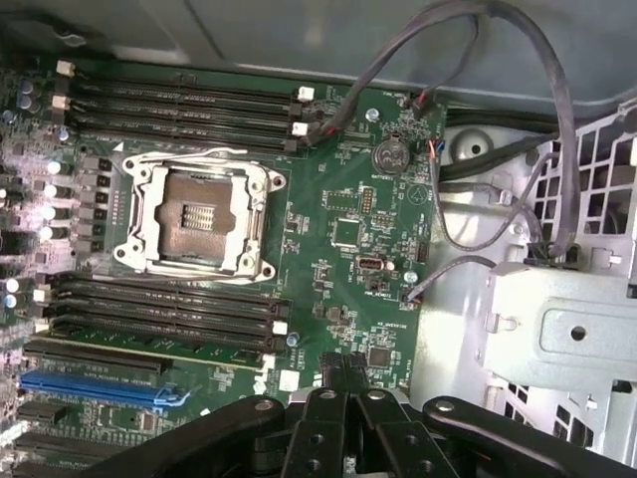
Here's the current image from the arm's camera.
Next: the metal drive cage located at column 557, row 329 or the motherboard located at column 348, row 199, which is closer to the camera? the metal drive cage
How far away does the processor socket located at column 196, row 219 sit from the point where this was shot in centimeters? 24.5 centimetres
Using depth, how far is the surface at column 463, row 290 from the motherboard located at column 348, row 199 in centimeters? 9.6 centimetres
